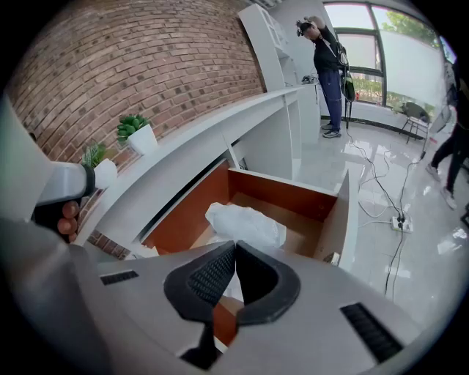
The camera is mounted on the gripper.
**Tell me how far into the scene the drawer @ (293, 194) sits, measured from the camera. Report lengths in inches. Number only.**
9.0

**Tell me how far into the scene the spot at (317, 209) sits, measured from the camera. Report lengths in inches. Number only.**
8.2

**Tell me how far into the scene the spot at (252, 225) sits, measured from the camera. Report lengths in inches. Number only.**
4.7

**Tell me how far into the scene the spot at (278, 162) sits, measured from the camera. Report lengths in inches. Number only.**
33.9

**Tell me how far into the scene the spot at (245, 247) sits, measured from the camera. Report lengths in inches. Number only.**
3.5

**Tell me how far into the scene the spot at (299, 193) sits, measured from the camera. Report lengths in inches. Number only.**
8.4

